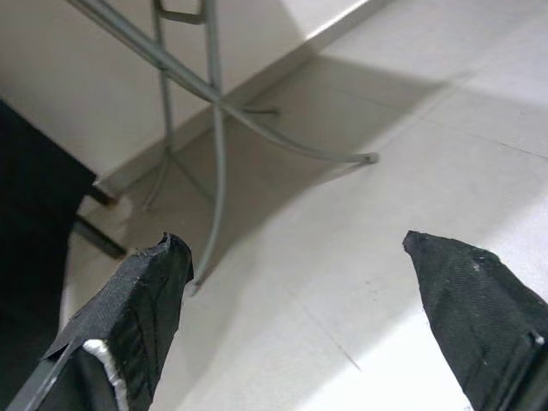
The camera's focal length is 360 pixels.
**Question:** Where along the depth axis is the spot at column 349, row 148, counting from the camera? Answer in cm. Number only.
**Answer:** 104.1

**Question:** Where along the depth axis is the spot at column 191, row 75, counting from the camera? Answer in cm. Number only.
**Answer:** 65.4

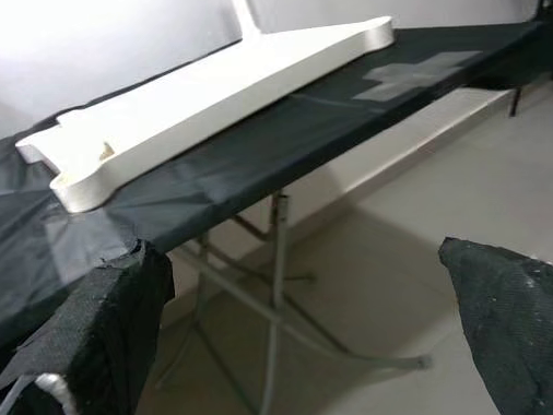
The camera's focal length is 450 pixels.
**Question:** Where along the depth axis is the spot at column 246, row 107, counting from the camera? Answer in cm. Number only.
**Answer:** 62.6

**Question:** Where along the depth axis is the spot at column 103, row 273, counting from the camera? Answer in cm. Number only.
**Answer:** 8.8

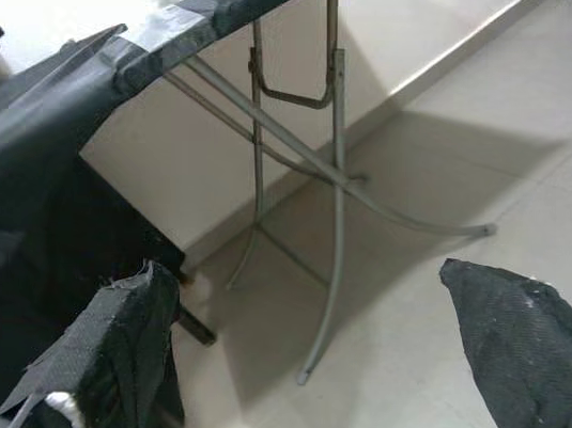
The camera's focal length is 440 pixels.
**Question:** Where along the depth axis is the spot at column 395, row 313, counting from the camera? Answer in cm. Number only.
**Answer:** 101.9

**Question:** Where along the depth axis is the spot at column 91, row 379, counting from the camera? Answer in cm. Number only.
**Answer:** 6.3

